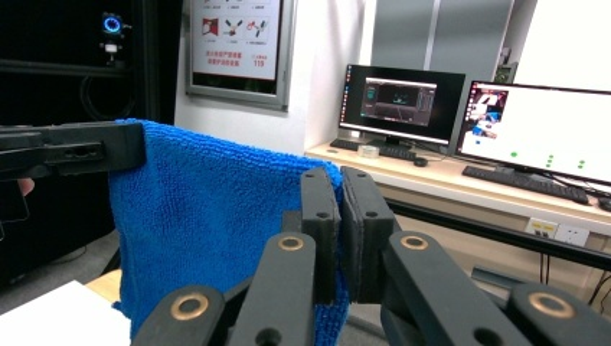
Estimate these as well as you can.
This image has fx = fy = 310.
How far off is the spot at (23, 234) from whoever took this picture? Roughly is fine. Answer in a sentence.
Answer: As far as I can tell, the spot at (23, 234) is 1.4m from the camera.
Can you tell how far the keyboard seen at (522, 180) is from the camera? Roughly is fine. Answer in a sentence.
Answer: The camera sees the keyboard seen at (522, 180) at a depth of 1.3m.
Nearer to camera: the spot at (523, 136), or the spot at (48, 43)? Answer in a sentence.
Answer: Of the spot at (523, 136) and the spot at (48, 43), the camera is closer to the spot at (48, 43).
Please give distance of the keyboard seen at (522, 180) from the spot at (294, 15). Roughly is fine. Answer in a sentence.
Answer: A string stretched from the keyboard seen at (522, 180) to the spot at (294, 15) would measure 1.2m.
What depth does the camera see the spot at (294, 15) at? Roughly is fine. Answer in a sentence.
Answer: The spot at (294, 15) has a depth from the camera of 1.4m.
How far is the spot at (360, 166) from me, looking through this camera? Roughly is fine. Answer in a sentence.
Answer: The spot at (360, 166) appears at a camera distance of 1.4m.
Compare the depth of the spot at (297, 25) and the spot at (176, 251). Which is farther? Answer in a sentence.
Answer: Of the pair the spot at (297, 25) and the spot at (176, 251), the one farther out is the spot at (297, 25).
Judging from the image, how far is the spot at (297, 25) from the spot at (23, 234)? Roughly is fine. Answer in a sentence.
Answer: In the real scene, the spot at (297, 25) and the spot at (23, 234) are separated by 1.5m, point to point.
